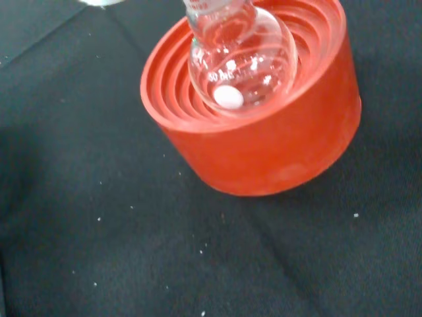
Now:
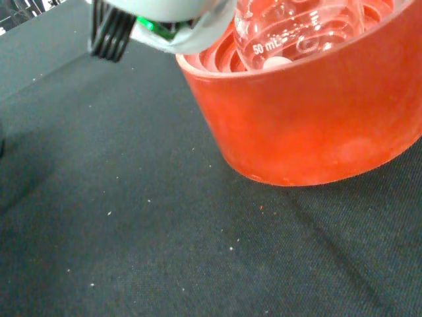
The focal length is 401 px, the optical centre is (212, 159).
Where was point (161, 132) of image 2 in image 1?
[134, 135]
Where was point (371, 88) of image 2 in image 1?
[298, 133]
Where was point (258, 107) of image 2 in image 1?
[213, 150]
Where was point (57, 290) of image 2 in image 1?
[67, 289]
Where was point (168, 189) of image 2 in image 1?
[146, 196]
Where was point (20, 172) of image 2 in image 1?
[10, 174]
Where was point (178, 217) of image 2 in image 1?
[157, 223]
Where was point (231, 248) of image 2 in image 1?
[201, 251]
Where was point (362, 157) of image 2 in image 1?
[296, 176]
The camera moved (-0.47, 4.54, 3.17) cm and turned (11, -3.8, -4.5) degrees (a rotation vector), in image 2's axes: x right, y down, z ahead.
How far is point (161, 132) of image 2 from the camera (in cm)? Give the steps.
In image 1: (134, 135)
Lens distortion: small
Corrected for the turn = (134, 135) rotated by (-11, 3.8, 4.5) degrees = (160, 207)
Disparity in y = 207 - 132 = 75 px
Pixels from centre = 207 - 159 = 48 px
Depth = (focal length * move down - pixels from centre * move ahead) / disparity = (401 * 4.54 - 48 * 3.17) / 75 = (1820.54 - 152.16) / 75 = 1668.38 / 75 = 22.2 cm
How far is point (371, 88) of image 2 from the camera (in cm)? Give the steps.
In image 1: (298, 133)
Lens distortion: small
Corrected for the turn = (298, 133) rotated by (-11, 3.8, 4.5) degrees = (326, 219)
Disparity in y = 219 - 88 = 131 px
Pixels from centre = 219 - 159 = 60 px
Depth = (focal length * move down - pixels from centre * move ahead) / disparity = (401 * 4.54 - 60 * 3.17) / 131 = (1820.54 - 190.2) / 131 = 1630.34 / 131 = 12.4 cm
